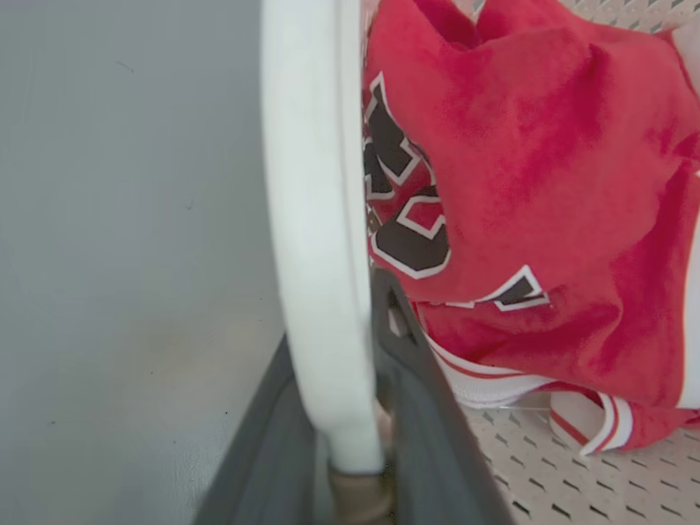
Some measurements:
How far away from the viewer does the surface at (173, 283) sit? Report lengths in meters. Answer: 0.346 meters or so.
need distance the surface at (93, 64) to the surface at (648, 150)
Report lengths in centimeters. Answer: 40.8 centimeters or so.
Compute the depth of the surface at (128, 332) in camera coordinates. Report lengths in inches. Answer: About 13.4 inches from the camera.
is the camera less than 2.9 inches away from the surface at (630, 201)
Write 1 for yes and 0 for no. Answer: 0
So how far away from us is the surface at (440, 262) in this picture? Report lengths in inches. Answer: Its depth is about 5.2 inches.
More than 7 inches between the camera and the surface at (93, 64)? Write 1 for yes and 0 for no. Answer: 1
